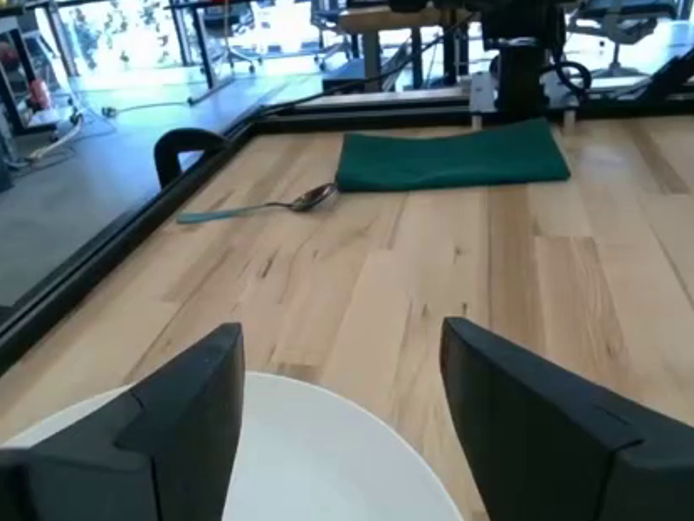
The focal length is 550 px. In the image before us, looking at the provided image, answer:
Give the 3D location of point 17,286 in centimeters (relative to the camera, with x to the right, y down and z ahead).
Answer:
(-142.1, 11.4, 220.4)

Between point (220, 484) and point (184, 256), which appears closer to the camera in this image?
point (220, 484)

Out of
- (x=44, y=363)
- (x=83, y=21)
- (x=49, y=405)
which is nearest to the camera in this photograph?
(x=49, y=405)

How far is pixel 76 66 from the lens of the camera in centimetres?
479.0

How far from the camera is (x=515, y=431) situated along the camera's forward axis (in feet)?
0.27

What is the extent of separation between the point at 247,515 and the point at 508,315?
0.21 meters

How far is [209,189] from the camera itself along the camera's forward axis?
623 mm

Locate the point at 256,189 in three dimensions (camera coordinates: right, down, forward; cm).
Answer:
(-10.4, -8.1, 60.9)

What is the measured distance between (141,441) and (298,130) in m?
0.75

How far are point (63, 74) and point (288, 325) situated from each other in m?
5.41

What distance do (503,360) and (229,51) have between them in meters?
5.10

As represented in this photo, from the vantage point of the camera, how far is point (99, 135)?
13.608 feet

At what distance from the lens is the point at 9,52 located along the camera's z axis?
3943 millimetres

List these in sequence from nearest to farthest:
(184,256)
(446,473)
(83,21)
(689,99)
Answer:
(446,473) < (184,256) < (689,99) < (83,21)

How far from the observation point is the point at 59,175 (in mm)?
3413

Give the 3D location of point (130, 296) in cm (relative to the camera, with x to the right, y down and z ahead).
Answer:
(-18.0, 3.0, 43.6)

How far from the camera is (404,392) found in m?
0.32

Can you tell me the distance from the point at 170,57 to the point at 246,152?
464.7cm

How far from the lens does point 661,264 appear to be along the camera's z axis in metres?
0.41

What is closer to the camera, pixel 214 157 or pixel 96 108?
pixel 214 157

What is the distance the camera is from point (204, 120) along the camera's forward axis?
3.94m

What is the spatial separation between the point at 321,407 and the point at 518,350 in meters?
0.21

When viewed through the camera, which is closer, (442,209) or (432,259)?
(432,259)
